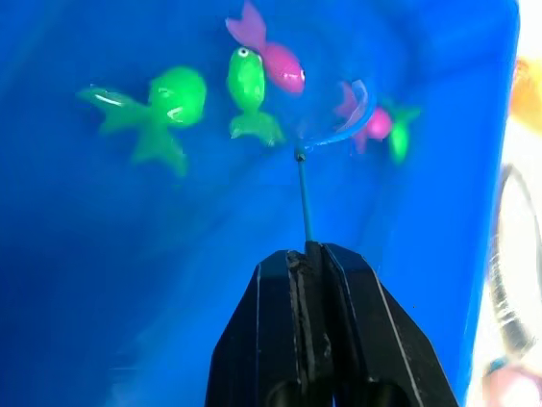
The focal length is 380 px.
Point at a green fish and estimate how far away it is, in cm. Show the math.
Position in the image: (178, 93)
Endpoints: (78, 93), (193, 124)
Apparent size = sqrt((193 - 78)^2 + (124 - 93)^2) = 119 px
Real size: about 3.9 cm
Distance from the camera = focal length * real size / apparent size = 380 * 3.9 / 119 = 12.5 cm
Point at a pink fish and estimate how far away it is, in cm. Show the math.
Position in the image: (283, 66)
Endpoints: (241, 19), (303, 88)
Apparent size = sqrt((303 - 241)^2 + (88 - 19)^2) = 93 px
Real size: about 3.9 cm
Distance from the camera = focal length * real size / apparent size = 380 * 3.9 / 93 = 15.9 cm
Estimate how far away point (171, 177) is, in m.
0.136
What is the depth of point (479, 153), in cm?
19.3
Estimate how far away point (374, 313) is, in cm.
6.6
